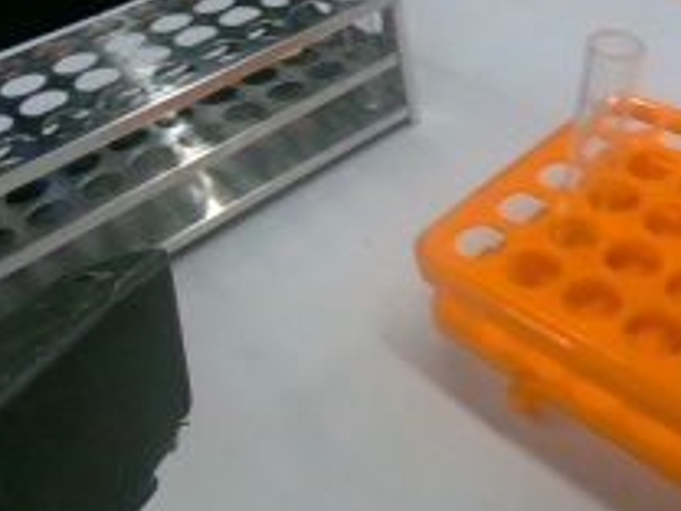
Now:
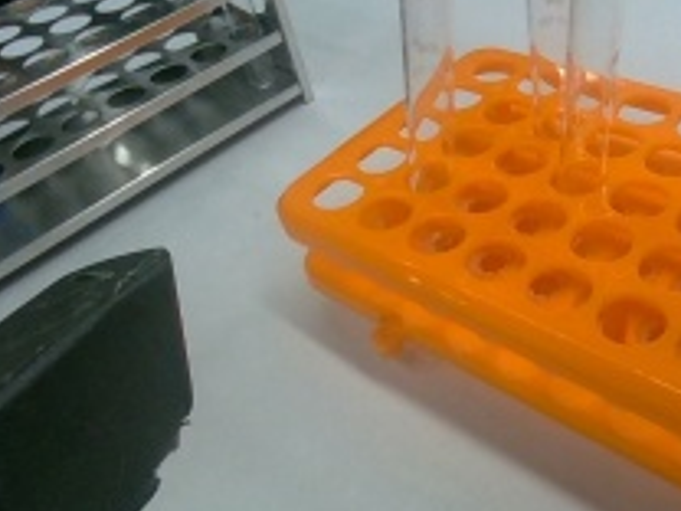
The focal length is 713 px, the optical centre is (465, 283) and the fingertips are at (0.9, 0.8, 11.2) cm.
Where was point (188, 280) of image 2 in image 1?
[297, 306]
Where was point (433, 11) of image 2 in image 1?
[623, 73]
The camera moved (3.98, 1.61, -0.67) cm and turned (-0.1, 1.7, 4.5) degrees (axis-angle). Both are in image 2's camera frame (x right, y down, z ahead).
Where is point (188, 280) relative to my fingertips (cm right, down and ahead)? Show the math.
Match in image 1: (297, 306)
Lens distortion: small
Without the rotation = (297, 306) rotated by (0.1, -1.7, -4.5) degrees = (277, 319)
Disparity in x = 277 − 188 = 89 px
Pixels from centre = 277 − 465 = -188 px
Depth = (focal length × move right − pixels from centre × move ahead) ÷ disparity = (713 × 3.98 − (-188) × (-0.67)) ÷ 89 = (2837.74 − 125.96) ÷ 89 = 2711.78 ÷ 89 = 30.5 cm
Right of the camera = (x − centre x) × depth ÷ focal length = (188 − 465) × 30.5 ÷ 713 = -11.8 cm
Down from the camera = (y − centre y) × depth ÷ focal length = (280 − 283) × 30.5 ÷ 713 = -0.1 cm
From the fingertips = (right, down, depth) − fingertips = (-11.8, -0.1, 30.5) − (0.9, 0.8, 11.2) = (-12.7, -0.9, 19.3) cm
Is that point where the fingertips would close? no
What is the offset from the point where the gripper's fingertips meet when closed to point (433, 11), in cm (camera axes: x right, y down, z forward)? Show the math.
Match in image 1: (623, 73)
Lens distortion: small
Without the rotation = (623, 73) rotated by (0.1, -1.7, -4.5) degrees = (584, 62)
Disparity in x = 584 − 433 = 151 px
Pixels from centre = 584 − 465 = 119 px
Depth = (focal length × move right − pixels from centre × move ahead) ÷ disparity = (713 × 3.98 − 119 × (-0.67)) ÷ 151 = (2837.74 − (-79.73)) ÷ 151 = 2917.47 ÷ 151 = 19.3 cm
Right of the camera = (x − centre x) × depth ÷ focal length = (433 − 465) × 19.3 ÷ 713 = -0.9 cm
Down from the camera = (y − centre y) × depth ÷ focal length = (11 − 283) × 19.3 ÷ 713 = -7.4 cm
From the fingertips = (right, down, depth) − fingertips = (-0.9, -7.4, 19.3) − (0.9, 0.8, 11.2) = (-1.8, -8.2, 8.1) cm
Is that point where the fingertips would close? no
